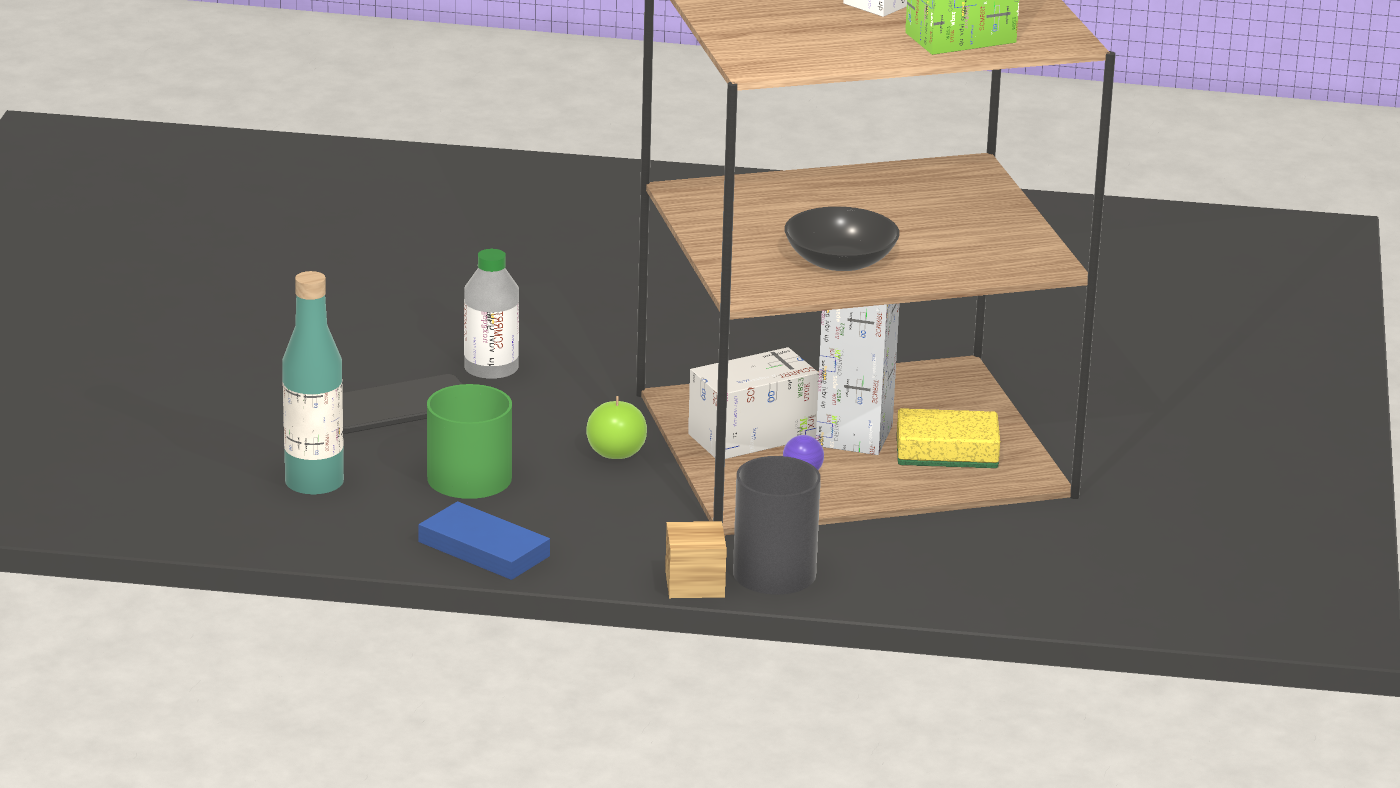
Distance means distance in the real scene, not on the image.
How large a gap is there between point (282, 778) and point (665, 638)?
62.1cm

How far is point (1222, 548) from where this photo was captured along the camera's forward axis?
3.986 metres

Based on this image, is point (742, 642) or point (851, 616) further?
point (742, 642)

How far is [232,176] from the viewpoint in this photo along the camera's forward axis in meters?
4.719

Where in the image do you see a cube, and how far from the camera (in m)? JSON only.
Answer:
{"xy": [695, 559], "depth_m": 3.851}

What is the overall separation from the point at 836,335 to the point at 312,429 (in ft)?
1.793

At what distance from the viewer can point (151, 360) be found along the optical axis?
4.289m

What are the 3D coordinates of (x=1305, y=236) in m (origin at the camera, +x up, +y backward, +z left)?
(0.185, -4.651, -0.712)

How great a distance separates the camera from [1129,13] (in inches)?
284.13

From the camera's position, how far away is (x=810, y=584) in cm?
389.8

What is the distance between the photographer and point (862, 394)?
4098mm

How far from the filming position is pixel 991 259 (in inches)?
157.06

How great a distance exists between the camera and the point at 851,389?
13.447ft

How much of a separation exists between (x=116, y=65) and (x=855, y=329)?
135.14 inches

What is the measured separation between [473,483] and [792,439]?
33.1cm

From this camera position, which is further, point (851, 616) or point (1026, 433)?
point (1026, 433)

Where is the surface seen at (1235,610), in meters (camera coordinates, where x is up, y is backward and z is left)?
(-0.212, -3.878, -0.525)

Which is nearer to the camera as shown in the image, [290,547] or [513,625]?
[290,547]

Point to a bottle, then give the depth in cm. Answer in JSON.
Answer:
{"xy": [312, 395], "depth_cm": 398.2}
